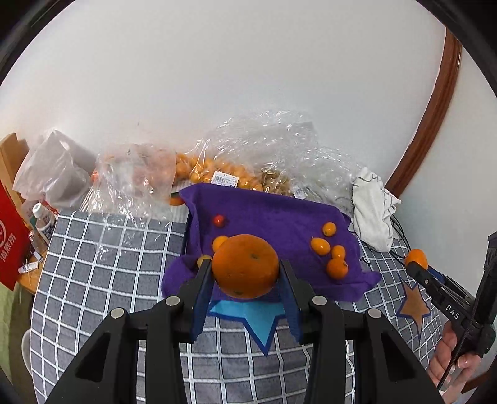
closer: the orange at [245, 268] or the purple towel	The orange.
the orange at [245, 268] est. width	39 millimetres.
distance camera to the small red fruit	335 millimetres.
